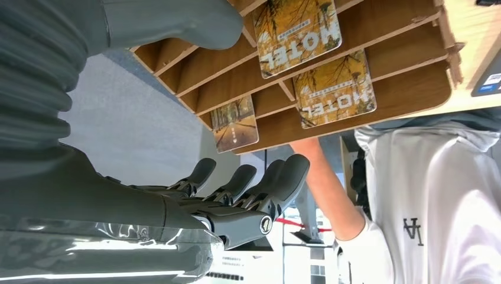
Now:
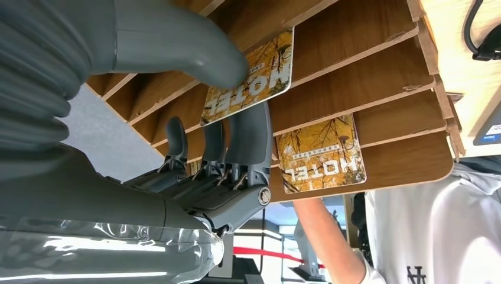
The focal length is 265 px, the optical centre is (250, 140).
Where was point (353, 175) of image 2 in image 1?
[364, 105]
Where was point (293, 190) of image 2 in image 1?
[310, 125]
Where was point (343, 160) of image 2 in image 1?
[355, 93]
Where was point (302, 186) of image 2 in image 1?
[318, 120]
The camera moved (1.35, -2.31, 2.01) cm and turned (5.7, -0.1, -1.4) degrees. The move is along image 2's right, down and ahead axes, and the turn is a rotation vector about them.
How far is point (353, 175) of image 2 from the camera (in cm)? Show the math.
Match in image 1: (364, 105)
Lens distortion: small
With the camera's turn undone = (364, 105) rotated by (-5.7, 0.1, 1.4) degrees = (364, 134)
Parallax in y = 134 - 175 = -41 px
Pixels from centre = 134 - 140 = -6 px
Depth = (focal length · move down - pixels from centre · move ahead) / parallax = (265 · (-2.31) - (-6) · 2.01) / (-41) = (-612.15 - (-12.06)) / (-41) = -600.09 / (-41) = 14.6 cm
